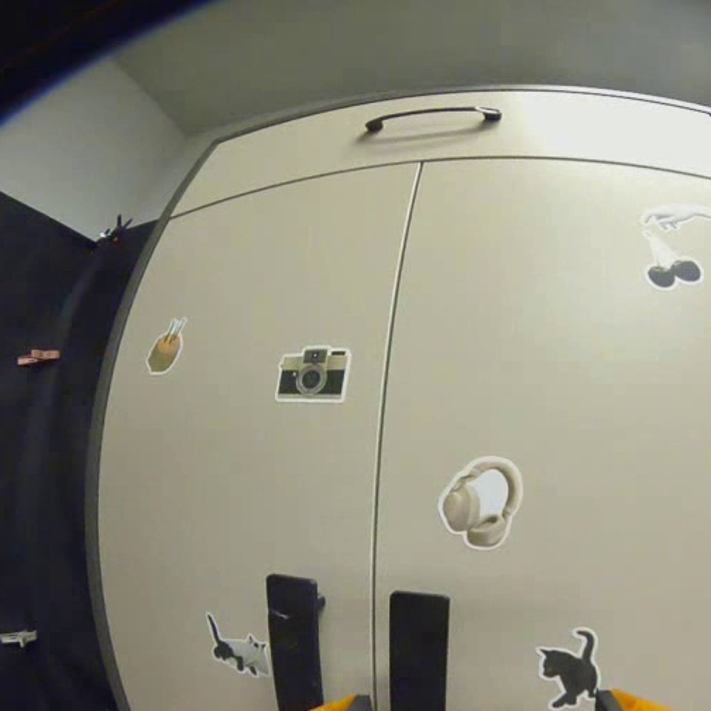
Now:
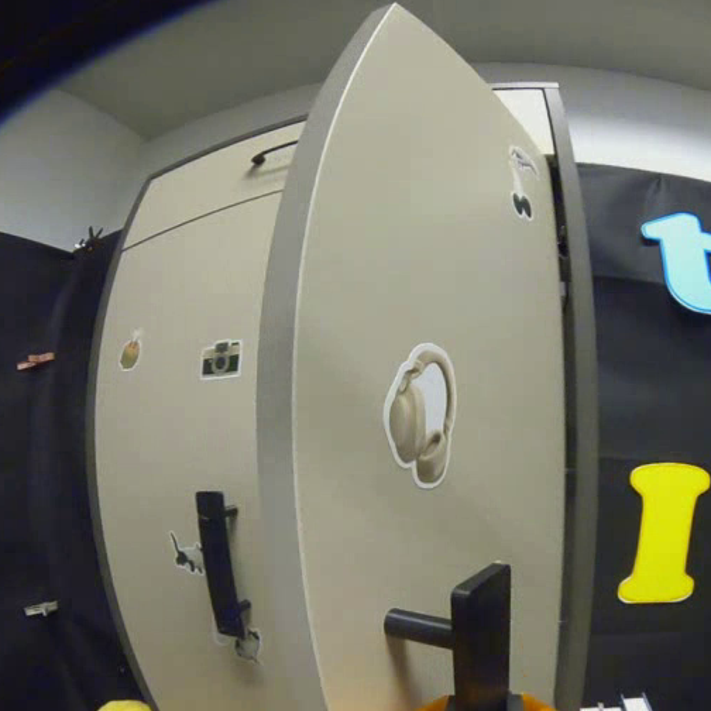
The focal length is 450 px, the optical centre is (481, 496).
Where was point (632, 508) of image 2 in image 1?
hidden
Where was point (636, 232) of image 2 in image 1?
out of view
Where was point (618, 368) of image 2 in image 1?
hidden
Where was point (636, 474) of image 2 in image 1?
hidden
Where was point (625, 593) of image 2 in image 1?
hidden
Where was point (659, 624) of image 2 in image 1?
hidden
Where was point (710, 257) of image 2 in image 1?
out of view
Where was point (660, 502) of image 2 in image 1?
out of view
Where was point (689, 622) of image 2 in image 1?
out of view
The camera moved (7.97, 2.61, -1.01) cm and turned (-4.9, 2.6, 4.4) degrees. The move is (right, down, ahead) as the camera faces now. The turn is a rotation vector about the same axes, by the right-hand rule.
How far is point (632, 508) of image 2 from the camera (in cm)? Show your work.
In image 1: hidden, so can't triangulate
Depth ≈ 71.6 cm
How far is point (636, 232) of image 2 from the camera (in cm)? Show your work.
In image 1: out of view, so can't triangulate
Depth ≈ 64.1 cm
